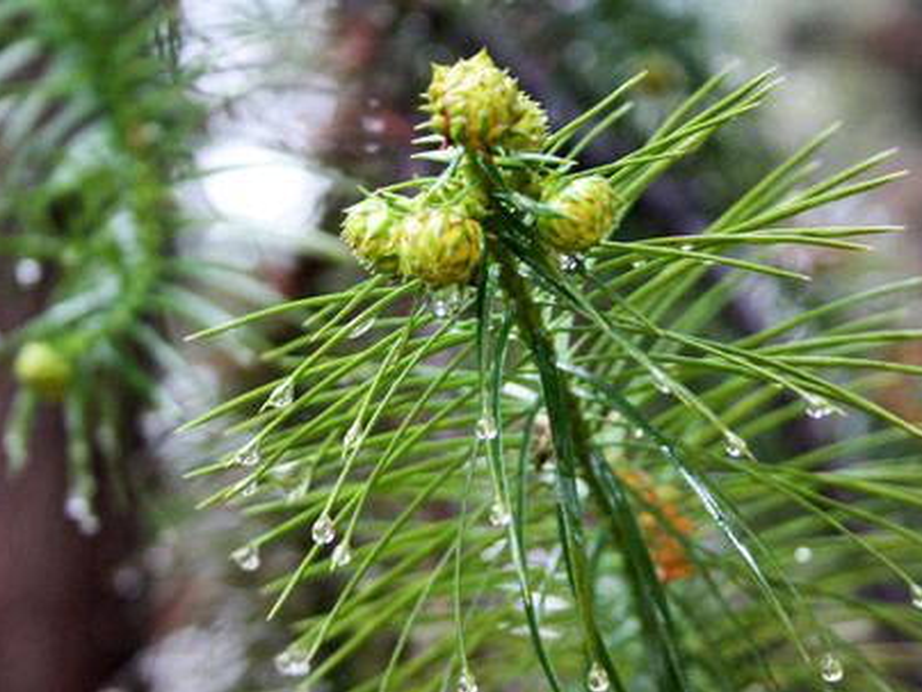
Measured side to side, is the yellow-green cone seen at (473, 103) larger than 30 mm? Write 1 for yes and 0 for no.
0
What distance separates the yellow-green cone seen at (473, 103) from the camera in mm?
approximately 183 mm
